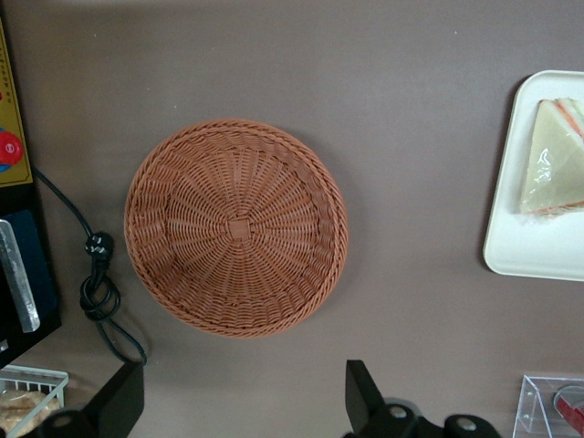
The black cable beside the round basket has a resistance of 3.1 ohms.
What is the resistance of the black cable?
The black cable has a resistance of 3.1 ohms.
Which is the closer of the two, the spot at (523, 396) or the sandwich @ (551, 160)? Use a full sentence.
Between the spot at (523, 396) and the sandwich @ (551, 160), the lens is nearest to the sandwich @ (551, 160).
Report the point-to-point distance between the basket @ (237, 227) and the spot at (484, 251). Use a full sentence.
The basket @ (237, 227) and the spot at (484, 251) sit about 34.5 centimeters from each other.
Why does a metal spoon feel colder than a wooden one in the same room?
Metal conducts heat away from your hand faster than wood does.
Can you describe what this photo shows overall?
A round woven wicker basket sits on a plain grey surface, with a wrapped sandwich on a white tray to its right. On the left are a dark device with a yellow panel and red button, a coiled black cable and a white basket holding a packaged item. A clear container with a red item is in the lower right corner, and dark gripper parts show along the bottom edge.
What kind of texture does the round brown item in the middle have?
A woven wicker texture
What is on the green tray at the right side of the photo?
The tray is white; it holds a wrapped sandwich
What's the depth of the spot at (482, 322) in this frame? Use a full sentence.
The z-distance from the camera to the spot at (482, 322) is 52.0 centimeters.
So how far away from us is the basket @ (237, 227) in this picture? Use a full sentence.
The photo places the basket @ (237, 227) at a depth of 49.7 centimeters.
